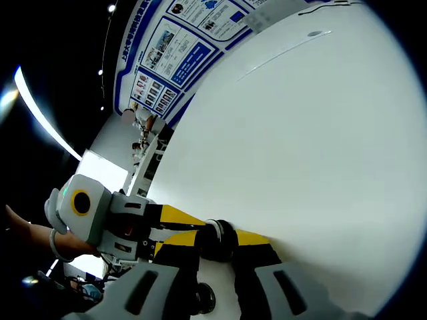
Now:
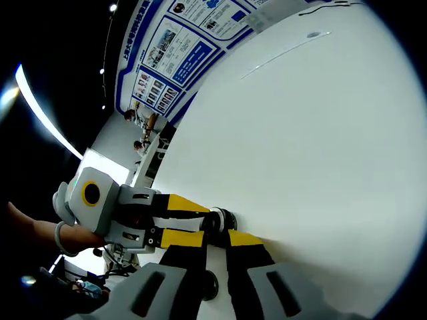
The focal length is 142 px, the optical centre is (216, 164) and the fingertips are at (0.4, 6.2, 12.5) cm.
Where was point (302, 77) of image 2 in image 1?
[303, 77]
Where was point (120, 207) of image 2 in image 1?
[112, 215]
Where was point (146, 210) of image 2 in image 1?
[138, 220]
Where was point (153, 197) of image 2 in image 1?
[146, 207]
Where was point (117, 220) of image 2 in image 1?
[109, 230]
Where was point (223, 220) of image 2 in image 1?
[219, 233]
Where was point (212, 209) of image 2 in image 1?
[207, 221]
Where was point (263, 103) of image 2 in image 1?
[263, 104]
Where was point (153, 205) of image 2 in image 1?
[145, 216]
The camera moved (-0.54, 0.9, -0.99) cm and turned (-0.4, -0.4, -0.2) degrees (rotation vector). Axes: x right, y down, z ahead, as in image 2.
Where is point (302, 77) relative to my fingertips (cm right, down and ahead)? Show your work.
Match in image 1: (303, 77)
Lens distortion: too large to triangulate
Depth ≈ 15.0 cm
Right of the camera ≈ 12.7 cm
Down from the camera ≈ -12.9 cm
From the fingertips = (right, down, depth) − fingertips = (12.7, -12.9, 15.0) − (0.4, 6.2, 12.5) = (12.3, -19.1, 2.5) cm
Between the fingers? no
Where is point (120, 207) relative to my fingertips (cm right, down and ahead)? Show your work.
Match in image 1: (112, 215)
Lens distortion: too large to triangulate
Depth ≈ 14.3 cm
Right of the camera ≈ -12.1 cm
Down from the camera ≈ 5.3 cm
From the fingertips = (right, down, depth) − fingertips = (-12.1, 5.3, 14.3) − (0.4, 6.2, 12.5) = (-12.5, -0.9, 1.8) cm
Between the fingers? no
